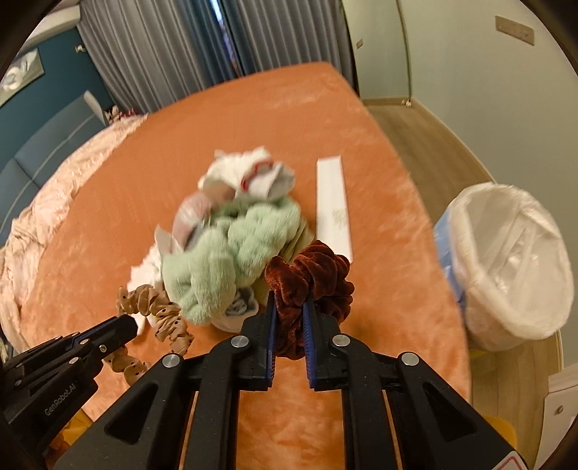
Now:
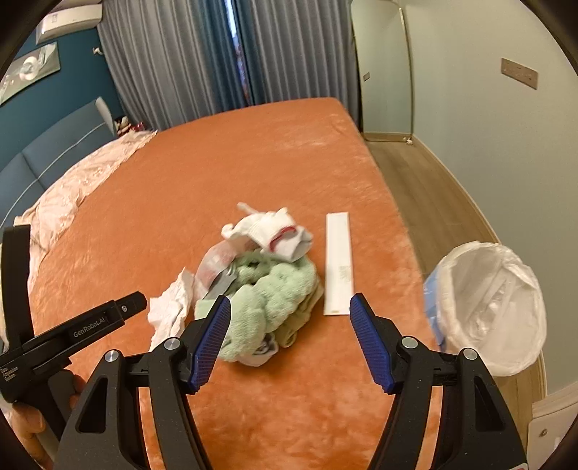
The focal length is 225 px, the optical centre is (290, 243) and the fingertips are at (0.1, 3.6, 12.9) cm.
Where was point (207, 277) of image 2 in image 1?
[181, 233]
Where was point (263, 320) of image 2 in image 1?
[232, 269]
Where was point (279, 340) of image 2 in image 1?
[259, 297]
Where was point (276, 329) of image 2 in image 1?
[253, 282]
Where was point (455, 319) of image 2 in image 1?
[477, 265]
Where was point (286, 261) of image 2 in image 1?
[263, 200]
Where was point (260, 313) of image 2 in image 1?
[227, 259]
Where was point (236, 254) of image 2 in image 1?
[211, 204]
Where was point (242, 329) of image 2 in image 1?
[204, 280]
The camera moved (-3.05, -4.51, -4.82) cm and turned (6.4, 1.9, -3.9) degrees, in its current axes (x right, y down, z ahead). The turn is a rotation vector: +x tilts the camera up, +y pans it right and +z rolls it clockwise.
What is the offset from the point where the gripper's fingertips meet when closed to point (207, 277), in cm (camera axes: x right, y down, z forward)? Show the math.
Match in image 1: (181, 233)
Lens distortion: too large to triangulate
Estimated depth: about 32.6 cm
Right of the camera: about -12.7 cm
Down from the camera: about 5.2 cm
Offset = (right, down, depth) - fingertips = (-12.7, 5.2, 32.6) - (0.1, 3.6, 12.9) = (-12.8, 1.6, 19.7) cm
Is that point where the fingertips would close? no
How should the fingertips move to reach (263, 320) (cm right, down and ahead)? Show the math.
Match in image 1: (232, 269)
Lens distortion: small
Corrected for the turn = (232, 269) rotated by (-6.4, -1.9, 3.9) degrees = (220, 291)
Shift in x = 220 - 263 = -43 px
Pixels from centre = 220 - 290 = -70 px
Depth = (focal length * move right - pixels from centre * move ahead) / shift = (225 * (-3.05) - (-70) * (-4.82)) / (-43) = (-686.25 - 337.4) / (-43) = -1023.65 / (-43) = 23.8 cm
Right of the camera: about -3.0 cm
Down from the camera: about 8.5 cm
Offset = (right, down, depth) - fingertips = (-3.0, 8.5, 23.8) - (0.1, 3.6, 12.9) = (-3.1, 4.9, 10.9) cm
Is that point where the fingertips would close? no
